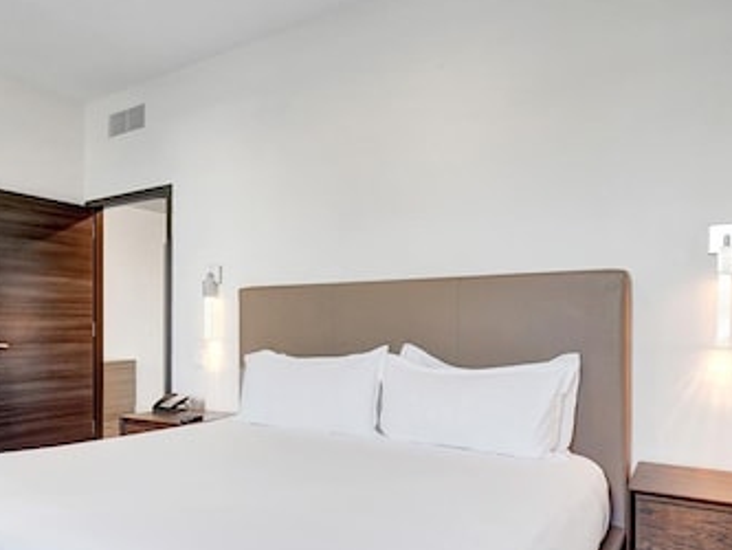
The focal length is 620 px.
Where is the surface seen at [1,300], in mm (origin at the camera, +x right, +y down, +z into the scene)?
(-2567, 168, 4028)

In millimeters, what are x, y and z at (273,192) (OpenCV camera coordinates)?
(-573, -483, 3761)

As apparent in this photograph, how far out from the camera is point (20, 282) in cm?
417

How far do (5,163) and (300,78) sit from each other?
225 centimetres

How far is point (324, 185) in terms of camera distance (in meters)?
3.58

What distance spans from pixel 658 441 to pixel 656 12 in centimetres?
174

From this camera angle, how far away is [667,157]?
2.78 m

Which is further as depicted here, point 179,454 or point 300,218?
point 300,218

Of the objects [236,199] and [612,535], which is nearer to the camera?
[612,535]

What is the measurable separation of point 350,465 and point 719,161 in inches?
72.1

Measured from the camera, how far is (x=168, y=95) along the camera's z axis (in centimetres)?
430

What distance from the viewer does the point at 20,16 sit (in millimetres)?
3486

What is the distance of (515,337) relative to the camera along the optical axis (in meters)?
2.88

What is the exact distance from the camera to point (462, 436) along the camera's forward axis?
256 cm

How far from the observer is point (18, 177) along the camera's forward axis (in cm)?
429

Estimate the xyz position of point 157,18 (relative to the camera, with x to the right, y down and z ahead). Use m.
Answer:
(-1.22, -1.46, 3.60)

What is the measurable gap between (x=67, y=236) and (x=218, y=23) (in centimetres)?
202

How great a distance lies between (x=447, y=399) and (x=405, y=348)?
0.44 metres

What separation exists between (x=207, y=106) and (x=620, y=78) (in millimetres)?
2417

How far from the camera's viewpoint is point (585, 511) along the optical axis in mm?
2020

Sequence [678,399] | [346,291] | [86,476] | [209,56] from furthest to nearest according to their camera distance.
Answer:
[209,56]
[346,291]
[678,399]
[86,476]

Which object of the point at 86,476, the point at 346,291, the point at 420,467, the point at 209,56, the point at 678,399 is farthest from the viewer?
the point at 209,56

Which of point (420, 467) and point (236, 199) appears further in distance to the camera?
point (236, 199)
